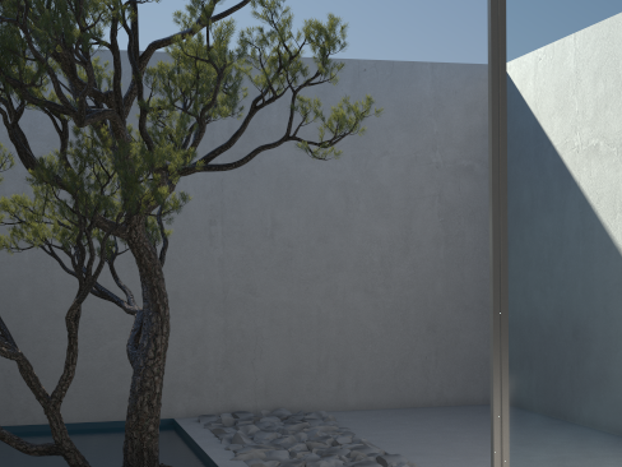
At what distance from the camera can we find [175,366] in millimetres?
8504

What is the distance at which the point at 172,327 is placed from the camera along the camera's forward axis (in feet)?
27.9

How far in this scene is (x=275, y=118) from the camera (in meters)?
8.75

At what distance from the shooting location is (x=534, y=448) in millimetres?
2870

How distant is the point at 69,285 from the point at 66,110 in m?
3.80

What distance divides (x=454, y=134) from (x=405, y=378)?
1.99m

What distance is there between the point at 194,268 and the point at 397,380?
6.05 feet

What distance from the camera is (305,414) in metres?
8.49

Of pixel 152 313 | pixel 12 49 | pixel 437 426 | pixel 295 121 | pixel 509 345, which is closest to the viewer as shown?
pixel 509 345

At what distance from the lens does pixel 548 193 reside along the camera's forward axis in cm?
290

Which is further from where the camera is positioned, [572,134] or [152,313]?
[152,313]

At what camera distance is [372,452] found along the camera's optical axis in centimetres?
668

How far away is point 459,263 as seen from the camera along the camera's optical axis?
9.07m

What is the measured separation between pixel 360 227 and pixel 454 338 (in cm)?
119

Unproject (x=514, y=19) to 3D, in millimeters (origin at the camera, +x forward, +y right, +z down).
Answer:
(2891, 517, -541)

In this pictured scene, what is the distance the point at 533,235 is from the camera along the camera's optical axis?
289cm

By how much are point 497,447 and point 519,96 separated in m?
0.89

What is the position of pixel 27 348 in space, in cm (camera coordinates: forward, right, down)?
(826, -207, 85)

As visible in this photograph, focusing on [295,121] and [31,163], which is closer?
[31,163]

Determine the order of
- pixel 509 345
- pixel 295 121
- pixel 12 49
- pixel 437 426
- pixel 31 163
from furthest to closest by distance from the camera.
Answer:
pixel 295 121 > pixel 437 426 > pixel 31 163 > pixel 12 49 > pixel 509 345

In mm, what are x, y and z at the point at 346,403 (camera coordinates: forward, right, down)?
(8808, 276, 1340)

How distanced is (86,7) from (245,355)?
15.2ft

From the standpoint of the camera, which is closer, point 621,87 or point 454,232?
point 621,87
